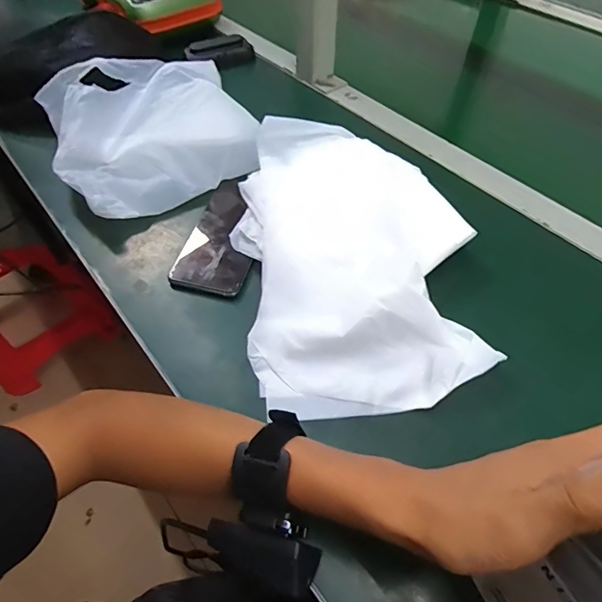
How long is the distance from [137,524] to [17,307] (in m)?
0.826

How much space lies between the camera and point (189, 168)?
1.598ft

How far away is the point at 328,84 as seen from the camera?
0.646 metres

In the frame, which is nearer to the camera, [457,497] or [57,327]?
[457,497]

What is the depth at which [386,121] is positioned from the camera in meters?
0.601

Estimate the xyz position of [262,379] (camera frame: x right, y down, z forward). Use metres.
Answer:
(-0.033, 0.066, 0.364)

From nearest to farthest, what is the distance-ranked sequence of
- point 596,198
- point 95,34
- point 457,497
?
point 457,497
point 95,34
point 596,198

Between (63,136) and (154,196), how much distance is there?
15.3 centimetres

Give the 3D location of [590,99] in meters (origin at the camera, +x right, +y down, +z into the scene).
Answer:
(0.439, -0.306, 0.701)

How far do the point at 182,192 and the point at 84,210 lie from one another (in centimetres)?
11.2

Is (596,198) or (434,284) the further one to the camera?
(596,198)

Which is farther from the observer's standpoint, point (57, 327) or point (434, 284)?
point (57, 327)

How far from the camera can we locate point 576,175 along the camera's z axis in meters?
0.738

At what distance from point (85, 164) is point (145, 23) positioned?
33.5 centimetres

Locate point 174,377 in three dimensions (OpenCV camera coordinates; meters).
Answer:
(-0.110, 0.067, 0.370)

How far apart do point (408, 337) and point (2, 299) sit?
1559 millimetres

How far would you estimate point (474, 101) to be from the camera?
961 mm

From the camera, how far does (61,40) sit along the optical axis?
23.91 inches

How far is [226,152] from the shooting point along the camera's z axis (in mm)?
494

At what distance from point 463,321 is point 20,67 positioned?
657 millimetres

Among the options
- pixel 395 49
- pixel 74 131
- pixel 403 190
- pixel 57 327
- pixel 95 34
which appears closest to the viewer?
pixel 403 190

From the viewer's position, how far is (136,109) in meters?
0.559

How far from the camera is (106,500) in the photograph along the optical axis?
1065 mm
